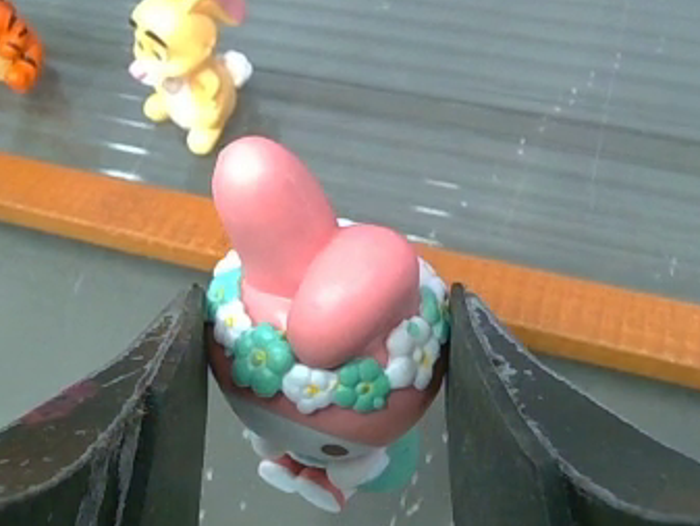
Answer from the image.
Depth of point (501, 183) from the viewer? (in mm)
251 mm
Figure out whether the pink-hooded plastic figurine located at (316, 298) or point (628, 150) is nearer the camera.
The pink-hooded plastic figurine located at (316, 298)
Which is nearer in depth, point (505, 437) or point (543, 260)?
Point (505, 437)
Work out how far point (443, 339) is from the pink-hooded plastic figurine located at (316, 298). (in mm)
29 mm
